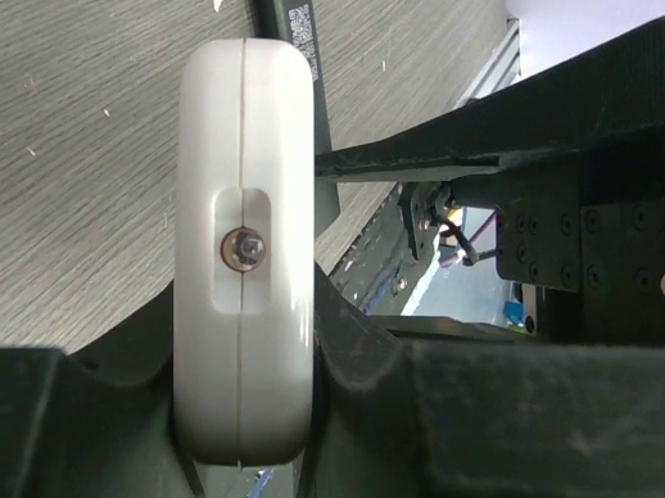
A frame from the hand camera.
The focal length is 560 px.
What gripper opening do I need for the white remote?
1.9cm
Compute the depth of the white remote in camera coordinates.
7.6cm
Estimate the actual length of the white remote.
6.0cm
